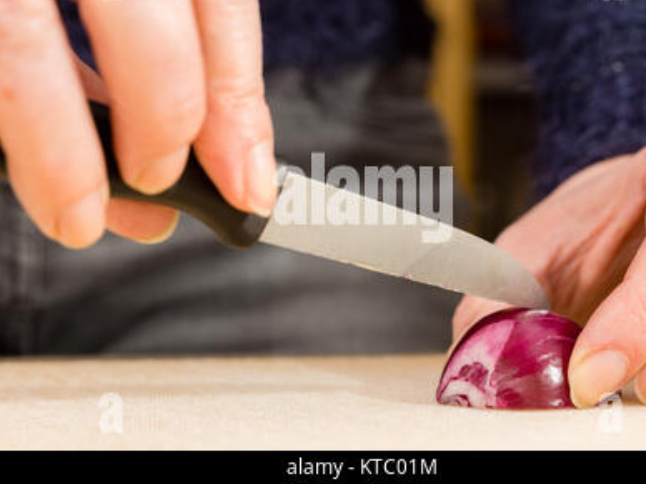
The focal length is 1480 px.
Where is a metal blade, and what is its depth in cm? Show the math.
Location: (397, 245)
Endpoints: (277, 208), (540, 288)
Size in the image = √((540 − 277)² + (288 − 208)²) = 275 px
Actual size ≈ 8.0 cm
Distance = focal length × actual size / size in the image = 1480 × 8.0 / 275 = 43.1 cm
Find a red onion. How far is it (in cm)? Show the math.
Location: (511, 361)
Endpoints: (438, 386), (578, 335)
Size in the image = √((578 − 438)² + (386 − 335)²) = 149 px
Actual size ≈ 4.1 cm
Distance = focal length × actual size / size in the image = 1480 × 4.1 / 149 = 40.7 cm
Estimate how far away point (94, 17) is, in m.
0.358
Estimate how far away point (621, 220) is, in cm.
46.0
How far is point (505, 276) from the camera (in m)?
0.443
